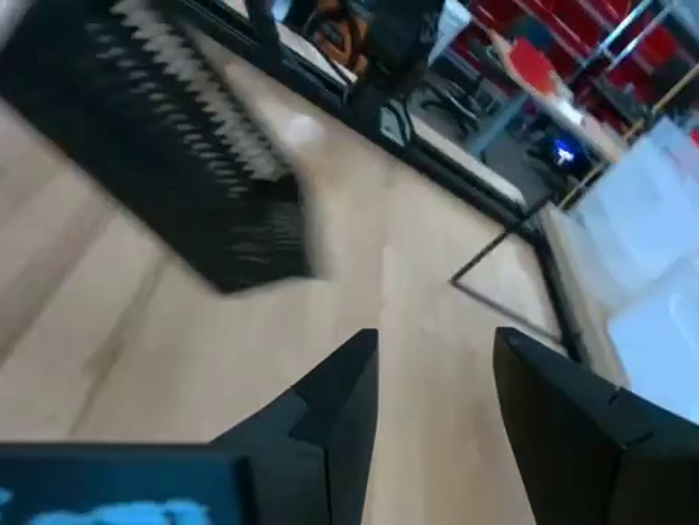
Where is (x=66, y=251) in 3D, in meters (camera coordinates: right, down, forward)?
(-0.181, -0.007, 0.315)

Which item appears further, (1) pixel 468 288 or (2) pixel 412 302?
(1) pixel 468 288

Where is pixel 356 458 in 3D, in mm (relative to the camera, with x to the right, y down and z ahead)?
(1, 31, 75)

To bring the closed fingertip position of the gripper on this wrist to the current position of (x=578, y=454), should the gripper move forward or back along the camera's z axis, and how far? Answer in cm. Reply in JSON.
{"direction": "back", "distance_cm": 4.3}

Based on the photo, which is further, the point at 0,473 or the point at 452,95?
the point at 452,95

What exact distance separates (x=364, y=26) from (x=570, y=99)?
234.3cm

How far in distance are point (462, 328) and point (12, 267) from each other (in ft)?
1.269

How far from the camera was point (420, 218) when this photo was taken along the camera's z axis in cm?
59.9

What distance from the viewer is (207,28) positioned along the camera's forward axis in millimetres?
577

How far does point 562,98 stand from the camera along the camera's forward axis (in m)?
2.402

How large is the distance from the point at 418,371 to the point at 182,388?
0.676 feet

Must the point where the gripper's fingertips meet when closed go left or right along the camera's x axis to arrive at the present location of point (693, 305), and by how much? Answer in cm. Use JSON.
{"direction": "right", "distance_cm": 21.5}

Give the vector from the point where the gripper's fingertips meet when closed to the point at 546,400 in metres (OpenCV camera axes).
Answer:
(0.013, 0.004, -0.034)

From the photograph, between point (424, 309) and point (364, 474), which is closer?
point (364, 474)

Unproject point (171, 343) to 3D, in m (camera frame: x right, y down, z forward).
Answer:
(-0.114, 0.052, 0.314)

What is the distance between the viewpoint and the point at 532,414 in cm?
8.0

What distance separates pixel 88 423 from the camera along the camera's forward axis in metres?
0.260

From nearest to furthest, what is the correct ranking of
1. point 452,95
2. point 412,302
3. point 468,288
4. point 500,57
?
1. point 412,302
2. point 468,288
3. point 500,57
4. point 452,95

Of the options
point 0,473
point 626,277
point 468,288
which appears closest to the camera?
point 0,473

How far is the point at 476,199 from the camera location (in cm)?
70.8

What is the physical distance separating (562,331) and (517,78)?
1947 mm

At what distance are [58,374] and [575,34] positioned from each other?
4.026 meters

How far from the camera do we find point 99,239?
1.095 feet

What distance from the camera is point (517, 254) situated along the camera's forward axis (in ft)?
2.272

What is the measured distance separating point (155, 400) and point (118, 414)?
2.1 centimetres

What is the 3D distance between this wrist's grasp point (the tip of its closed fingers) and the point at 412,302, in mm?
374

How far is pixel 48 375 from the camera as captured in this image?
0.265 metres
